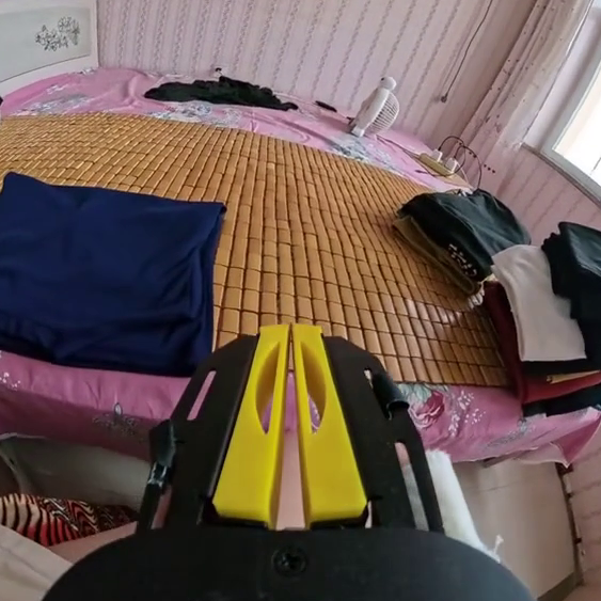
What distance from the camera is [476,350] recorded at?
0.526 metres

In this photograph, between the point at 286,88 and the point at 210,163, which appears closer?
the point at 210,163

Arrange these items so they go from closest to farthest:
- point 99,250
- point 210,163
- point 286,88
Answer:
point 99,250 → point 210,163 → point 286,88

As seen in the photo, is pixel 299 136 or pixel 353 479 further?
pixel 299 136

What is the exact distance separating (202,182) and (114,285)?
1.259 ft

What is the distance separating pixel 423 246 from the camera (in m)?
0.697

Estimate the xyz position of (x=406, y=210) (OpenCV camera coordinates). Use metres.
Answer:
(0.276, -0.237, 0.739)

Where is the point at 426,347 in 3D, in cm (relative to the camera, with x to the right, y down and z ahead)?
(21.9, 7.8, 48.7)

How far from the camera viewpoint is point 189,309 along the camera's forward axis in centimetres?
36.6

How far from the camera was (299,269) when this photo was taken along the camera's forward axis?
20.53 inches

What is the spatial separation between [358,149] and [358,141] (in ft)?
0.481

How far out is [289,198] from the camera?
2.310ft

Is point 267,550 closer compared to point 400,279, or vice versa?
point 267,550

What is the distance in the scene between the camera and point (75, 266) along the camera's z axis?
367mm

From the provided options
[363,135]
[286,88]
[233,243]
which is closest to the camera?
[233,243]

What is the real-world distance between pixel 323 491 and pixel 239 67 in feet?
7.720

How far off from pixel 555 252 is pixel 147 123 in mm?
1220

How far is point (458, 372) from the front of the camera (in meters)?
0.472

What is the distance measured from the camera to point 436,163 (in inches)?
55.22

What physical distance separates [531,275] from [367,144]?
109.9cm

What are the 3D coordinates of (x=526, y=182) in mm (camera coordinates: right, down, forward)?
(1438, -782, 1514)

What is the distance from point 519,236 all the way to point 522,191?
1.276m

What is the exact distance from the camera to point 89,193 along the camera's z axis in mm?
485
